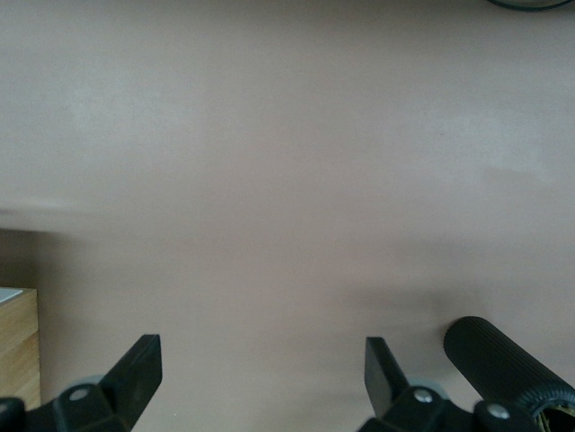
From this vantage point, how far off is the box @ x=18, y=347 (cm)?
54.4
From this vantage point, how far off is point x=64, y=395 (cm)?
11.0
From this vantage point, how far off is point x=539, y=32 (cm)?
52.3
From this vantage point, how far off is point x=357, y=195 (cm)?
55.8
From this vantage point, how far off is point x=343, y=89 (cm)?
53.2
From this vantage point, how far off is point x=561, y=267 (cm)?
58.1
